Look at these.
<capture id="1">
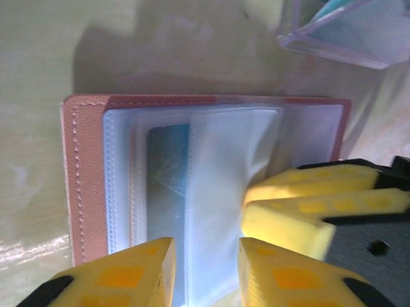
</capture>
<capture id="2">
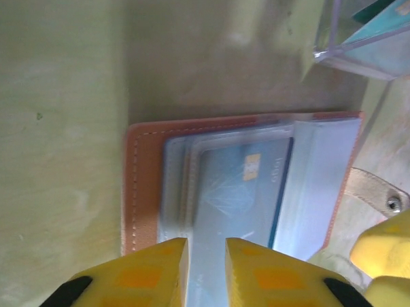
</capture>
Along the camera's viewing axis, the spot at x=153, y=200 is 93 millimetres out.
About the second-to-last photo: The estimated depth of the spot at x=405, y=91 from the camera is 215 millimetres.
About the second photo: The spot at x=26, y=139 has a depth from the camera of 67 millimetres.
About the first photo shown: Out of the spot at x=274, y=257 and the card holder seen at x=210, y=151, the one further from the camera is the card holder seen at x=210, y=151.
